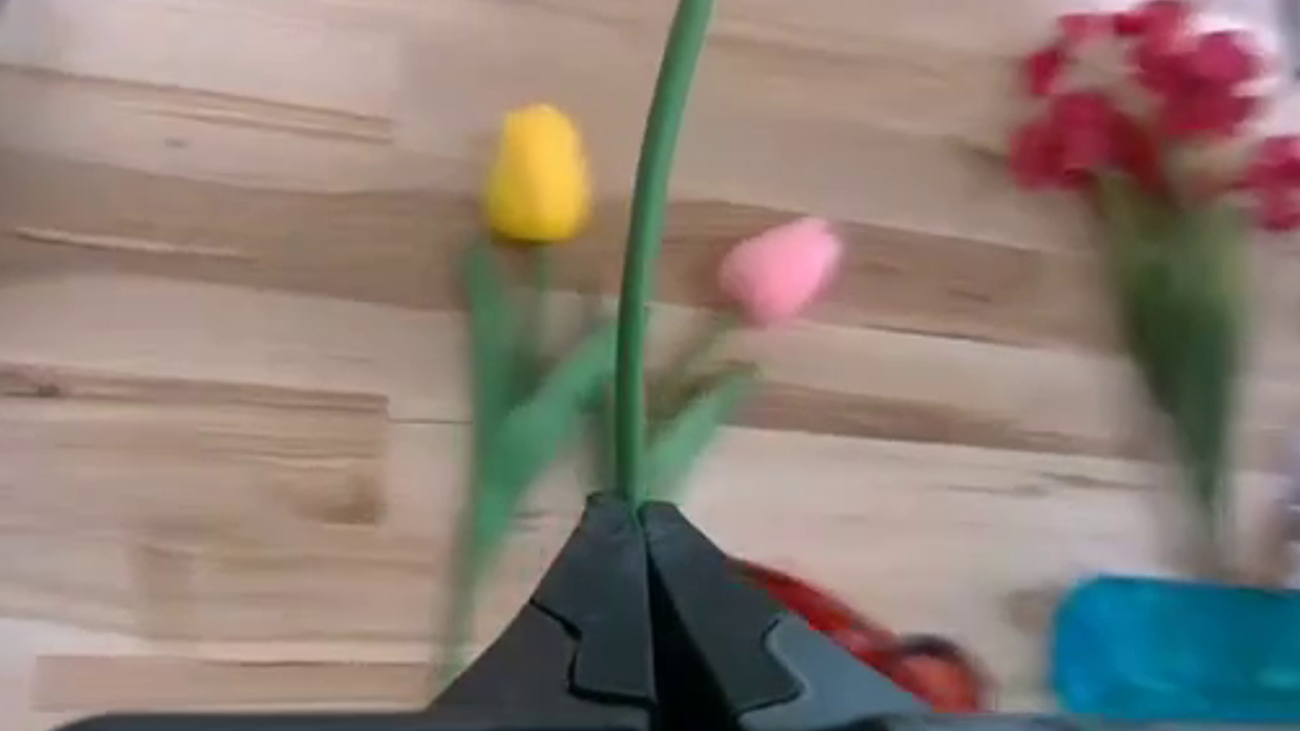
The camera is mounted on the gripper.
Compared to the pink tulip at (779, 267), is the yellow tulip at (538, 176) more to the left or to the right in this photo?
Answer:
Left.
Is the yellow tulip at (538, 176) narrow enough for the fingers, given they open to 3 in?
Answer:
Yes.
